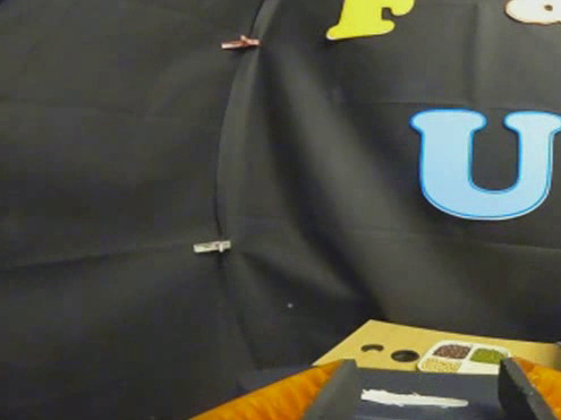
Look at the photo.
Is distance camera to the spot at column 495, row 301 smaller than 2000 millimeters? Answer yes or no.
Yes
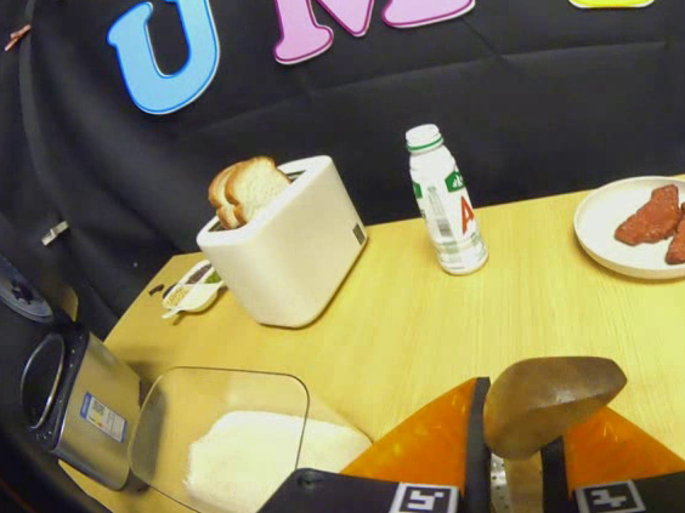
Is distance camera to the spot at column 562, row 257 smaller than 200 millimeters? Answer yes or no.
No
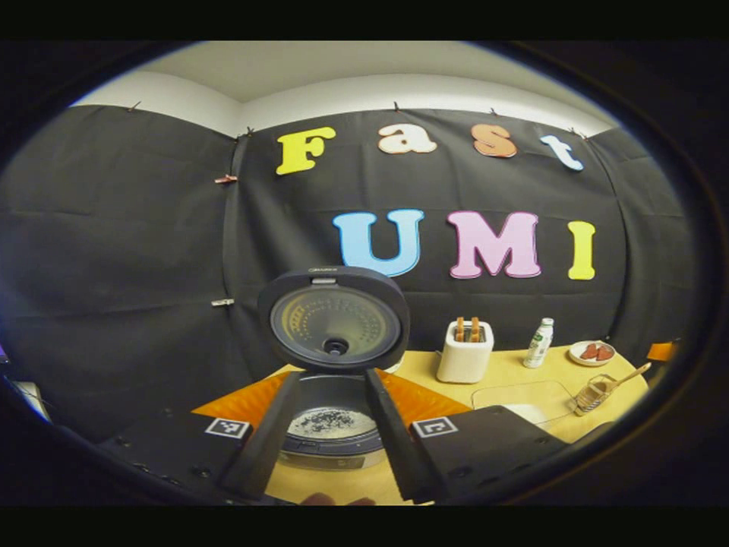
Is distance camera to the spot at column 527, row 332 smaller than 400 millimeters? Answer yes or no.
No
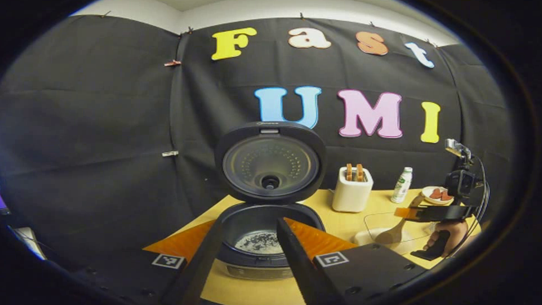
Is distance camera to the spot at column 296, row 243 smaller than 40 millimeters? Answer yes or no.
No
